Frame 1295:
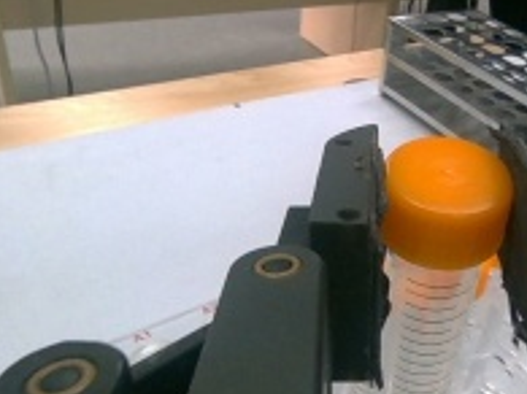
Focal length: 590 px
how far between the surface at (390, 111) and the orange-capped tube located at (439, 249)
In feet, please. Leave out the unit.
1.4
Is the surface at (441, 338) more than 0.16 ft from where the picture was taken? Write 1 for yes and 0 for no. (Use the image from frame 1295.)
1
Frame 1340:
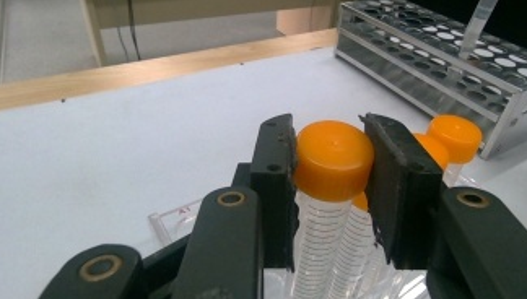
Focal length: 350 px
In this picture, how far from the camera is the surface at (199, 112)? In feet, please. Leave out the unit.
1.2
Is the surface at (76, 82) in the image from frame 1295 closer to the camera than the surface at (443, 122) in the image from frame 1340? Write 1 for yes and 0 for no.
0
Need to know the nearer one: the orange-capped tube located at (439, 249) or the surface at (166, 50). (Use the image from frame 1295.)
orange-capped tube located at (439, 249)
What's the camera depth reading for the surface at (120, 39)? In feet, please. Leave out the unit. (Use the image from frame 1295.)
8.0
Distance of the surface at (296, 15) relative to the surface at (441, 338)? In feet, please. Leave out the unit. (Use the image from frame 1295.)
9.3
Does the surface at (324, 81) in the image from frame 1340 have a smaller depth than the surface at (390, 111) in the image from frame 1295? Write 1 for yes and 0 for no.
1
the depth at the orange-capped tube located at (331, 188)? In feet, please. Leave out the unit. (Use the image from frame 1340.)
0.3
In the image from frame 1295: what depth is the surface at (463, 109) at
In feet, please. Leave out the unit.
1.4
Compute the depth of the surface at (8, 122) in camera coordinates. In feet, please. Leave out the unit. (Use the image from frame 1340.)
1.1
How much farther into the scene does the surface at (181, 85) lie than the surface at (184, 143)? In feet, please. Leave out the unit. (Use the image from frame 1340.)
0.3
